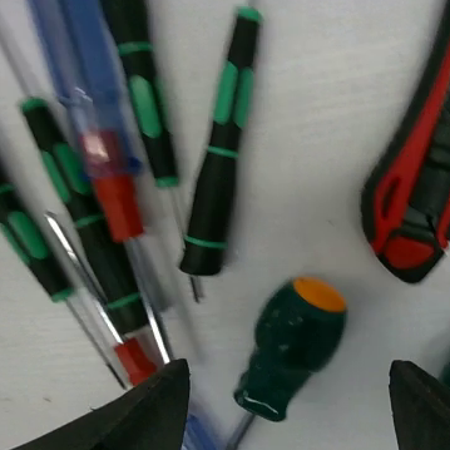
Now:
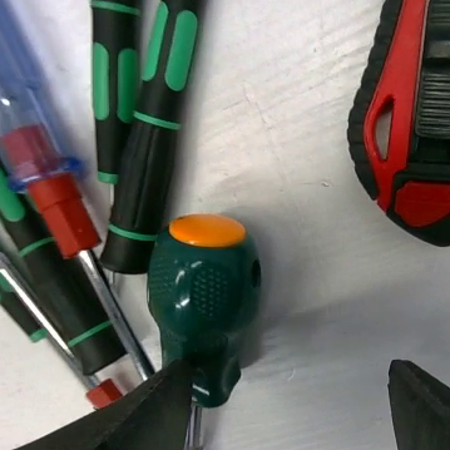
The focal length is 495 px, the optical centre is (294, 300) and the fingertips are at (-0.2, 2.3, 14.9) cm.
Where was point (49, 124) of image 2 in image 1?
[121, 130]
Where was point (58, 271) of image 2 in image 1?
[101, 246]
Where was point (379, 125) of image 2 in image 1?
[383, 192]
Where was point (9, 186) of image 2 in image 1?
[78, 170]
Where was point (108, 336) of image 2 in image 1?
[139, 306]
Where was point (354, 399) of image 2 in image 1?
[326, 384]
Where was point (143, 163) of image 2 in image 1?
[217, 187]
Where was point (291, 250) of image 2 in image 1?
[301, 265]
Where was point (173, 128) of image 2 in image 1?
[233, 157]
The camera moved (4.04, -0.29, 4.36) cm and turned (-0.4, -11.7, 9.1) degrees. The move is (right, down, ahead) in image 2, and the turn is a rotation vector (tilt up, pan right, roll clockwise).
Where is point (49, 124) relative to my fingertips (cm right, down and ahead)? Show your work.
In image 1: (121, 130)
Lens distortion: small
Corrected for the turn = (121, 130) rotated by (0.4, 11.7, -9.1) degrees = (204, 155)
Shift in x = 204 − 49 = 155 px
Pixels from centre = 204 − 294 = -90 px
Depth = (focal length × move right − pixels from centre × move ahead) / shift = (495 × 4.04 − (-90) × 4.36) / 155 = (1999.8 − (-392.4)) / 155 = 2392.2 / 155 = 15.4 cm
Right of the camera = (x − centre x) × depth / focal length = (49 − 294) × 15.4 / 495 = -7.6 cm
Down from the camera = (y − centre y) × depth / focal length = (124 − 300) × 15.4 / 495 = -5.5 cm
From the fingertips = (right, down, depth) − fingertips = (-7.6, -5.5, 15.4) − (-0.2, 2.3, 14.9) = (-7.4, -7.8, 0.5) cm
Between the fingers? no
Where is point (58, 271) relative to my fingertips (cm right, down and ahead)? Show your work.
In image 1: (101, 246)
Lens distortion: small
Corrected for the turn = (101, 246) rotated by (0.4, 11.7, -9.1) degrees = (204, 267)
Shift in x = 204 − 58 = 146 px
Pixels from centre = 204 − 294 = -90 px
Depth = (focal length × move right − pixels from centre × move ahead) / shift = (495 × 4.04 − (-90) × 4.36) / 146 = (1999.8 − (-392.4)) / 146 = 2392.2 / 146 = 16.4 cm
Right of the camera = (x − centre x) × depth / focal length = (58 − 294) × 16.4 / 495 = -7.8 cm
Down from the camera = (y − centre y) × depth / focal length = (271 − 300) × 16.4 / 495 = -1.0 cm
From the fingertips = (right, down, depth) − fingertips = (-7.8, -1.0, 16.4) − (-0.2, 2.3, 14.9) = (-7.6, -3.3, 1.5) cm
Between the fingers? no
